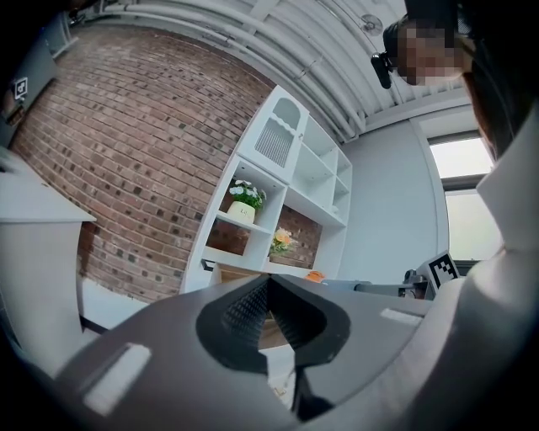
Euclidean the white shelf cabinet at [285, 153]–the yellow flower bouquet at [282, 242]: 0.464 m
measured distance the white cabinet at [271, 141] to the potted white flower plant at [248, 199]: 0.318 m
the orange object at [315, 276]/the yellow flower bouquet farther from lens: the orange object
